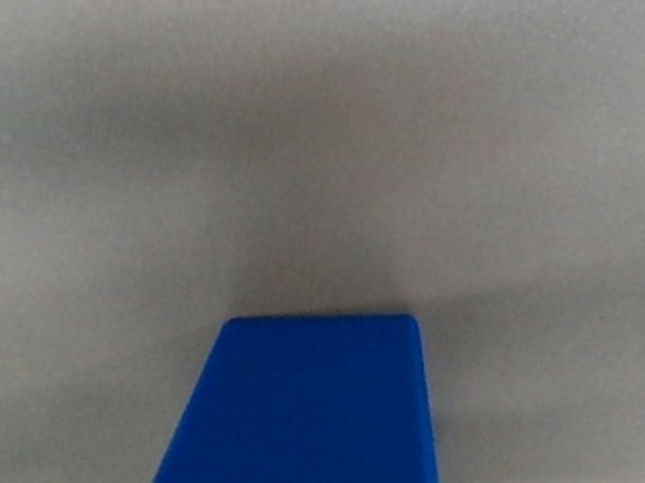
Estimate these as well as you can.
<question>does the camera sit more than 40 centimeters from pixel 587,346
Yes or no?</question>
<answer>no</answer>
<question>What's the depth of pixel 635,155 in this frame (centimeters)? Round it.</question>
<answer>Its depth is about 17 centimeters.</answer>
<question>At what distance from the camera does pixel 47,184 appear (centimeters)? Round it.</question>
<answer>Roughly 18 centimeters.</answer>
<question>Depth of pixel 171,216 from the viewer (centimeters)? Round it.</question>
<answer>Around 18 centimeters.</answer>
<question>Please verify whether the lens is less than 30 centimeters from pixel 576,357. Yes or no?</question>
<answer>yes</answer>
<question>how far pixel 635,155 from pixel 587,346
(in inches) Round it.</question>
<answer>Approximately 2 inches.</answer>
